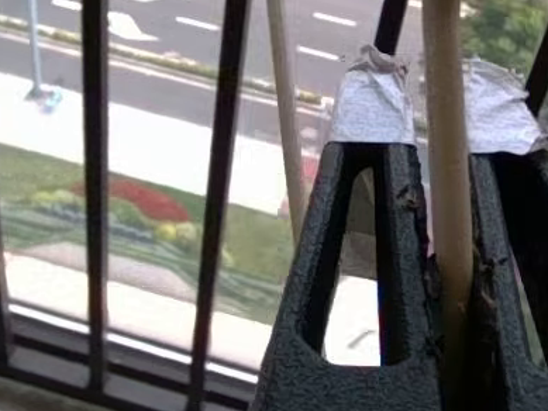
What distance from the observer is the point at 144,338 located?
1193 millimetres

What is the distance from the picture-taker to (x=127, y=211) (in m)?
1.04

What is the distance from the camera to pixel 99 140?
0.96 m

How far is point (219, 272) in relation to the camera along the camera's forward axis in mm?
1038

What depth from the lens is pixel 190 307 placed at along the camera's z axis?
1124 millimetres

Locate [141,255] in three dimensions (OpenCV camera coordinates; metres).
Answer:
(-0.147, 0.056, 1.088)

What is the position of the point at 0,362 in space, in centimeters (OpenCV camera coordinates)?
(-33.5, 19.3, 119.8)

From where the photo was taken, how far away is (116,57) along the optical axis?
0.89m

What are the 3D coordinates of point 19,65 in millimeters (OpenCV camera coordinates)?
(-255, -144, 945)

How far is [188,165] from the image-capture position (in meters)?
0.96

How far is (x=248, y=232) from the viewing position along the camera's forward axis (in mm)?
990

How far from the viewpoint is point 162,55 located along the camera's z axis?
870 mm

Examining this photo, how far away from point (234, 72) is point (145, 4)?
0.10 meters
